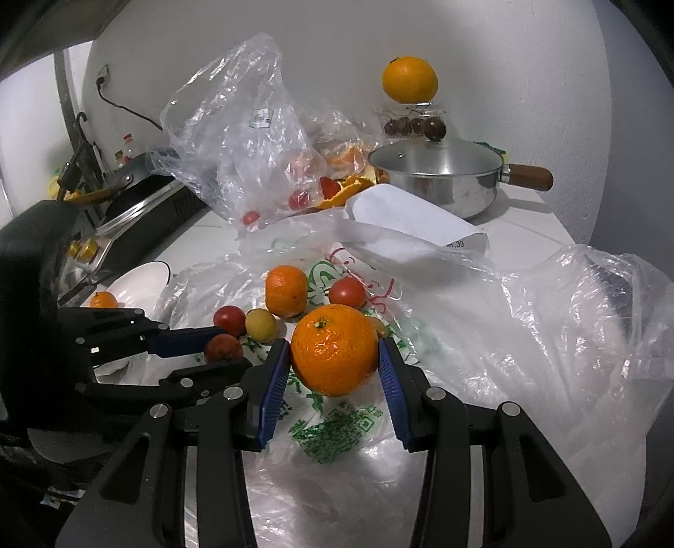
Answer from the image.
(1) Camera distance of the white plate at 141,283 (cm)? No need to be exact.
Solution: approx. 28 cm
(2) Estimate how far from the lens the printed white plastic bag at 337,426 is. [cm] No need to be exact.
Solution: approx. 13 cm
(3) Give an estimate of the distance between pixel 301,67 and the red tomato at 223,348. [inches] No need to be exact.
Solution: approx. 23 in
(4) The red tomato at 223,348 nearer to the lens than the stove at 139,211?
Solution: yes
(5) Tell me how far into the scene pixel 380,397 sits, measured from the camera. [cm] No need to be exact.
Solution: approx. 14 cm
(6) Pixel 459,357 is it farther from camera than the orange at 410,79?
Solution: no
